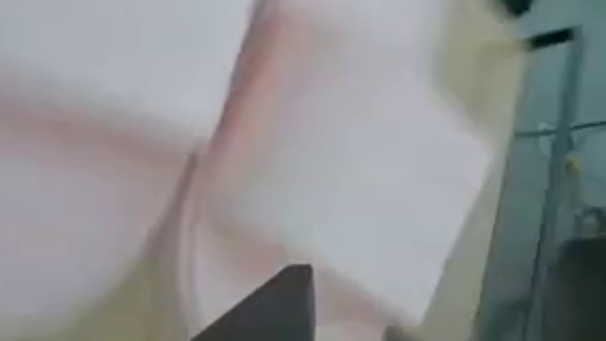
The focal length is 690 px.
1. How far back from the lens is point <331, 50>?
Approximately 0.21 meters.
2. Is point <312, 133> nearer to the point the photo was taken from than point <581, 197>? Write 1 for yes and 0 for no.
1
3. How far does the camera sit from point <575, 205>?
2.54 meters, roughly.
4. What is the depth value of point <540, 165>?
About 2.42 meters.
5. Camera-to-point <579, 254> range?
Maybe 2.32 meters.
